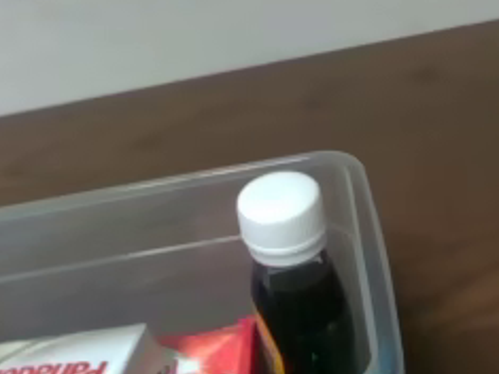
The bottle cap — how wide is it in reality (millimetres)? ~26 millimeters
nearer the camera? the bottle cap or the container The bottle cap
